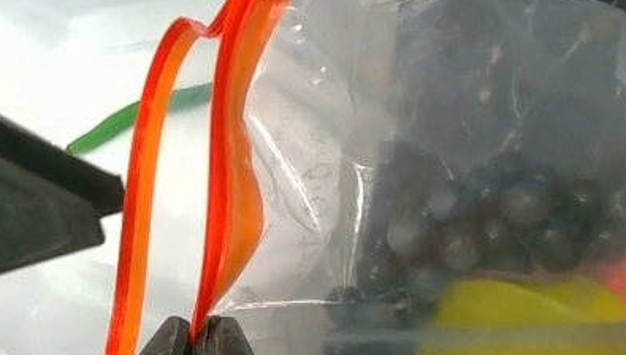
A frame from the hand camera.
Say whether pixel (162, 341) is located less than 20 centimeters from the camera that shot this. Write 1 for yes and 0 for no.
1
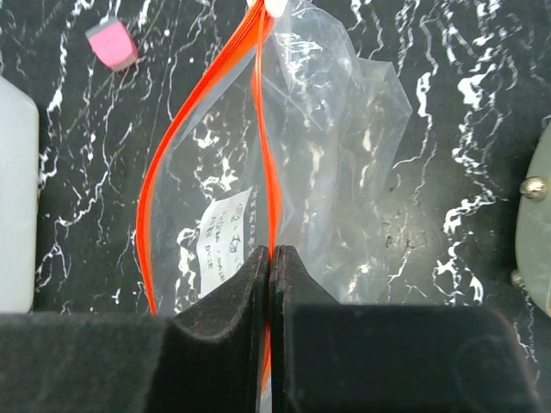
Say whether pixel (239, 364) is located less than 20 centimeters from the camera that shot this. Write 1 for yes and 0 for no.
1
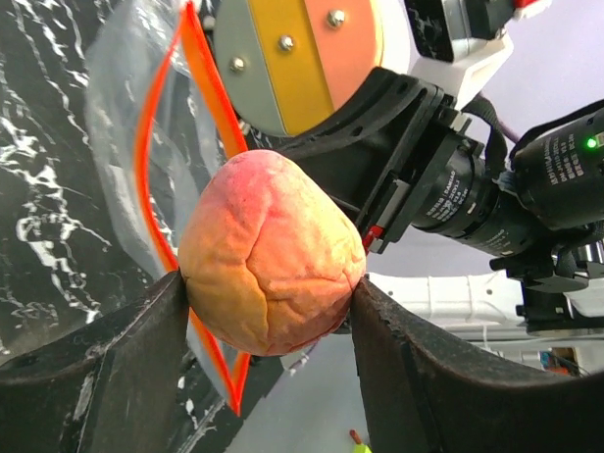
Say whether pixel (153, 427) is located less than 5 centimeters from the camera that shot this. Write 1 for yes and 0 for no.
0
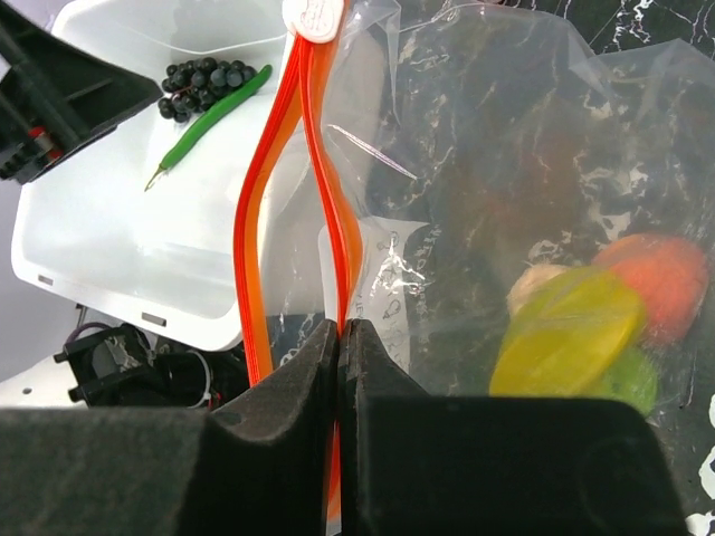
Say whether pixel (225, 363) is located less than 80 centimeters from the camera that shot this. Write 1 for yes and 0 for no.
1
